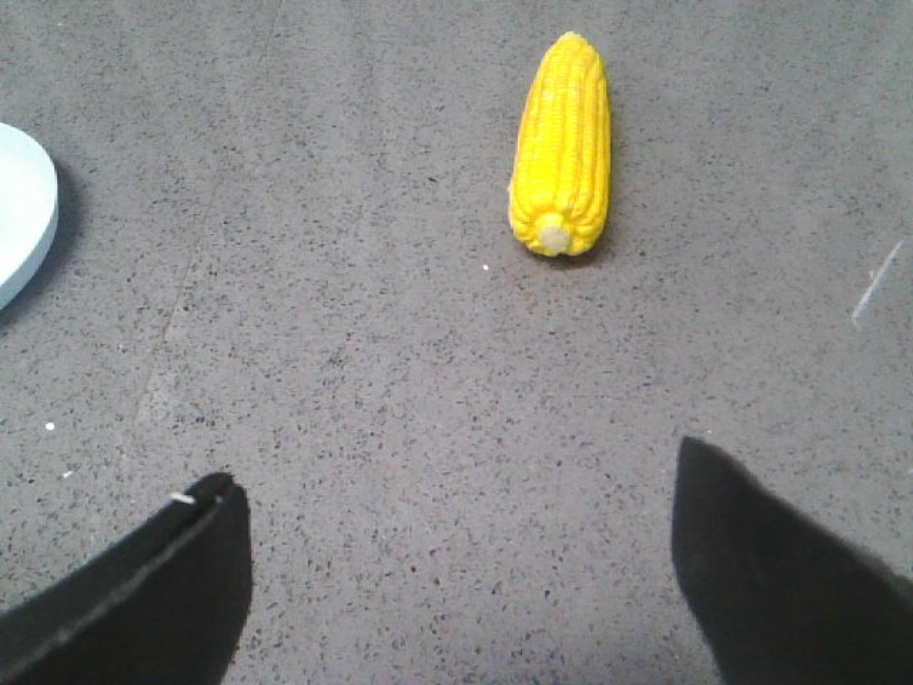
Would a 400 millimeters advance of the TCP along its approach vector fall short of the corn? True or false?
false
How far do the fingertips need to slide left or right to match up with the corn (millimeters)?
right: 47 millimeters
